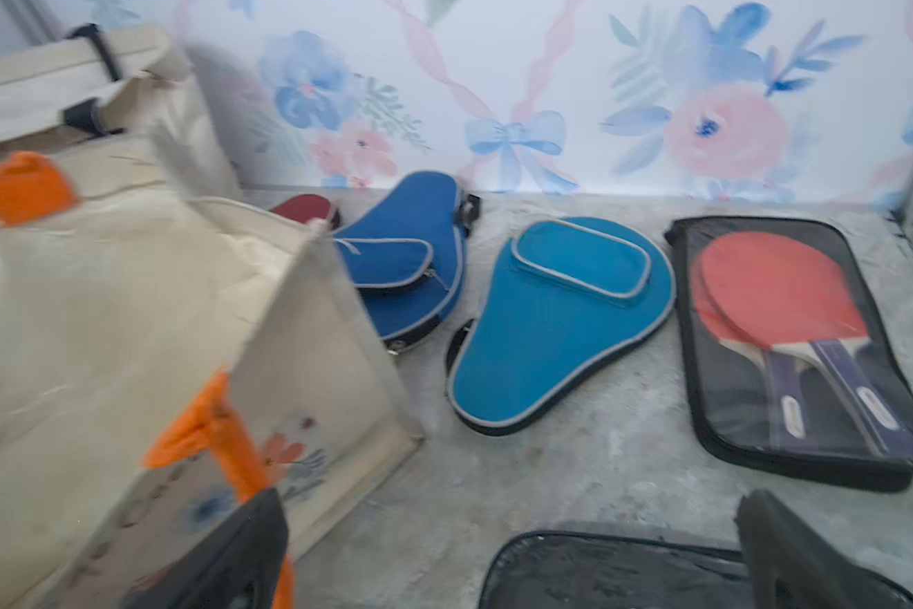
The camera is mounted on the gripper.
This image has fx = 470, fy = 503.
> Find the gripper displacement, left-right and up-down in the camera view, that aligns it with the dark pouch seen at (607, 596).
Move 5.7 centimetres to the right and 27.0 centimetres down to align with the dark pouch seen at (607, 596).
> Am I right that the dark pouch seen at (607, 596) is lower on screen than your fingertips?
Yes.
